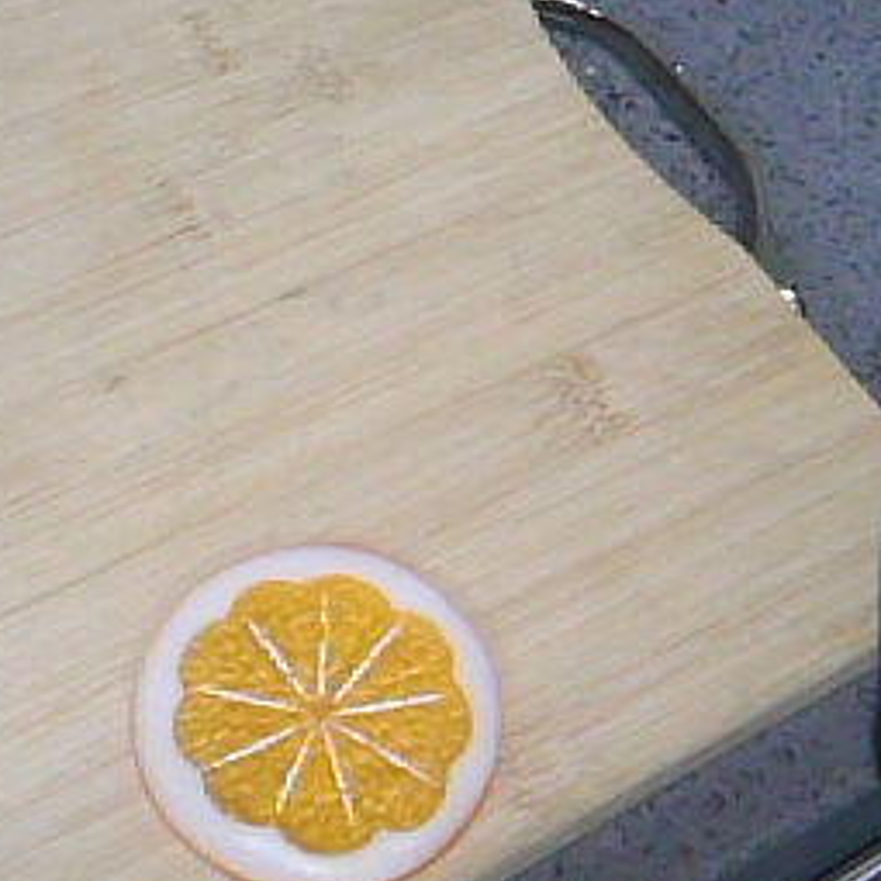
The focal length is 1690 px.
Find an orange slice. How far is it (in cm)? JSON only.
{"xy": [319, 703], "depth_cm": 27.4}
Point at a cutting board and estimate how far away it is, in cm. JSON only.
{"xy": [91, 240], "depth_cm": 33.3}
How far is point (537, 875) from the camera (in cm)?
26.8
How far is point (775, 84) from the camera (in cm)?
38.6
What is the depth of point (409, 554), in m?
0.293
